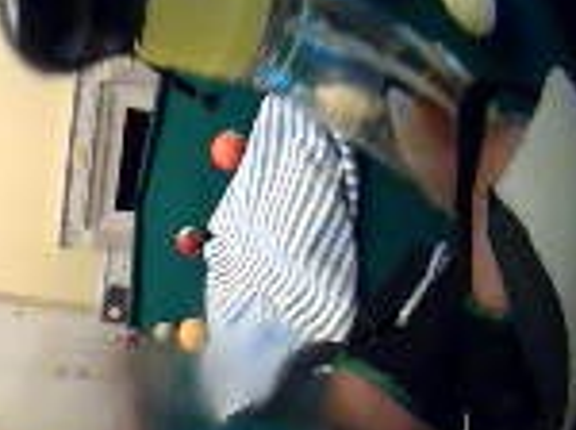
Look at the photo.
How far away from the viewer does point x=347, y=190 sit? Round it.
29 cm
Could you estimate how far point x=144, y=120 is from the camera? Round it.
289 cm
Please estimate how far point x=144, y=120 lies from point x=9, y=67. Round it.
176 cm
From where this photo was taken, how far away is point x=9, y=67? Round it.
213 cm
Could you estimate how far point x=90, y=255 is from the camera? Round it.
262 cm
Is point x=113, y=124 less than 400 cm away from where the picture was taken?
yes
